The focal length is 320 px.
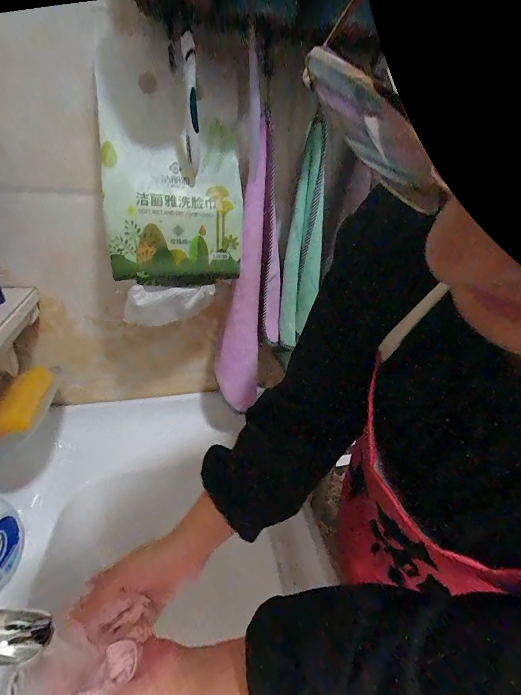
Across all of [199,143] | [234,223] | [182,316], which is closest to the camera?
[199,143]

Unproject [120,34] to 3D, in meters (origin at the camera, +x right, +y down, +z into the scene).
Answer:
(-0.128, -0.286, 0.291)

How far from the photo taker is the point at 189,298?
0.420 metres

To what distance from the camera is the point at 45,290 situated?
0.440 m

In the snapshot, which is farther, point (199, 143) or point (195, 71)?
point (199, 143)

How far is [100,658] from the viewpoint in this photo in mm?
328

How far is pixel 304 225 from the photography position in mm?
452

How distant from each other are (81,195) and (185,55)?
0.777 feet

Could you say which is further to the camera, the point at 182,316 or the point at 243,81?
the point at 182,316

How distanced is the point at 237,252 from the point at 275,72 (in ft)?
0.648

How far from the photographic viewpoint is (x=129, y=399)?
0.601 meters

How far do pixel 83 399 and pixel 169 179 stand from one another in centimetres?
40.4

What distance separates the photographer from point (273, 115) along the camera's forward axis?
37.7cm

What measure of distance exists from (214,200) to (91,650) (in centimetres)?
50.0

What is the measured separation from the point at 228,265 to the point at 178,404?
0.309 meters

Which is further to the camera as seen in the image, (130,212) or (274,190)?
(274,190)

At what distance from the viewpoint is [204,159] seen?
35.6cm

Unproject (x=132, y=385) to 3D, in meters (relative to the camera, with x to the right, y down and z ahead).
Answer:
(-0.238, 0.070, 0.591)

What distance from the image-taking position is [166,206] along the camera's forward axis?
359mm

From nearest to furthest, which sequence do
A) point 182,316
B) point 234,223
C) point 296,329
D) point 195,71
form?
point 195,71 < point 234,223 < point 182,316 < point 296,329

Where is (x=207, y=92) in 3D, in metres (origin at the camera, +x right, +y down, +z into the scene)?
(-0.054, -0.257, 0.320)

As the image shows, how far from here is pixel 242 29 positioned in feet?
1.022

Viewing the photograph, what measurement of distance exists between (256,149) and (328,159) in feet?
0.322
